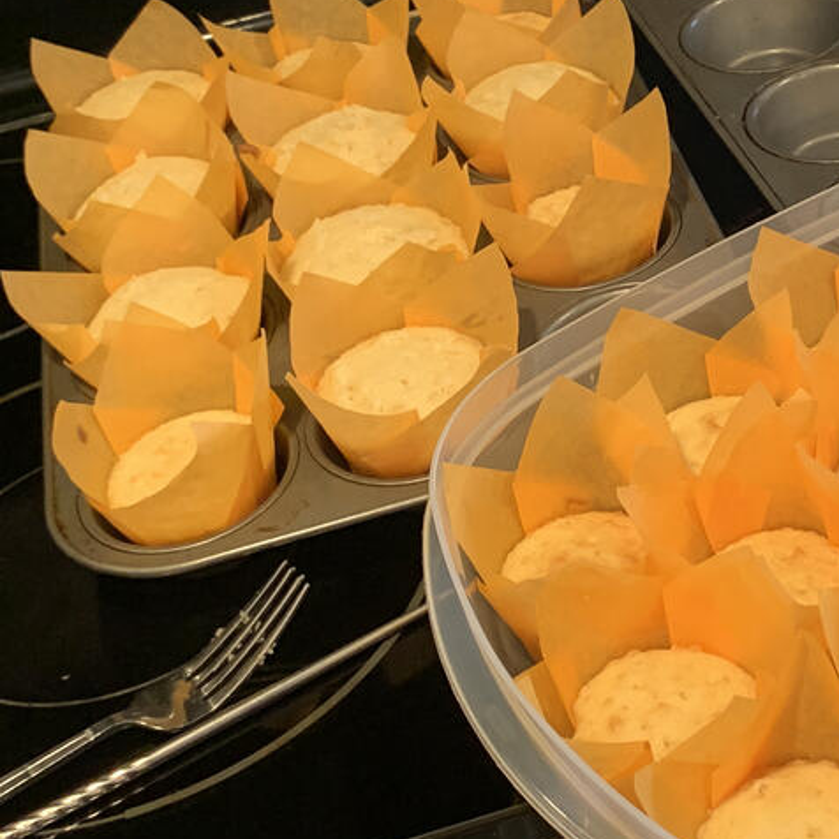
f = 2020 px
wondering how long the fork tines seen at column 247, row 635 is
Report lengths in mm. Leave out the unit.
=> 47
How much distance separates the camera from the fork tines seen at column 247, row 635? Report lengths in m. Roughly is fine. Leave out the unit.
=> 0.61
